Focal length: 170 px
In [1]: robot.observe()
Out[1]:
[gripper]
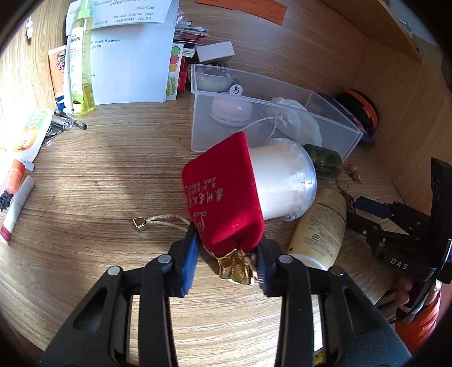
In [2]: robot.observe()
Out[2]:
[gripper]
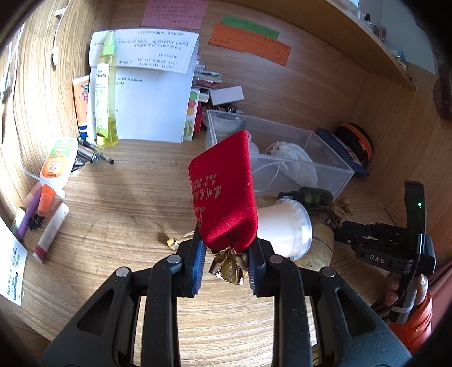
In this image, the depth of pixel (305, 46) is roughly 32 cm.
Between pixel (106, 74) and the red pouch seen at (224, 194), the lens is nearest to the red pouch seen at (224, 194).
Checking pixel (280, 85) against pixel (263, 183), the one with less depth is pixel (263, 183).
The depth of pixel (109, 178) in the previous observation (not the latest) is 14 cm.
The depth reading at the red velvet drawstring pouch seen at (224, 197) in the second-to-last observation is 9 cm.
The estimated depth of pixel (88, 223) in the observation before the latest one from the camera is 11 cm.
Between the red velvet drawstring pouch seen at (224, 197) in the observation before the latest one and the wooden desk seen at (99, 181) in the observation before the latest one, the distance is 13 cm.
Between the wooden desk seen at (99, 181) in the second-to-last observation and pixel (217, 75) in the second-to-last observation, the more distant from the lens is pixel (217, 75) in the second-to-last observation.
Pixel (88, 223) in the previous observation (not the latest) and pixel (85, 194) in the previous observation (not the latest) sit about 3 cm from each other.
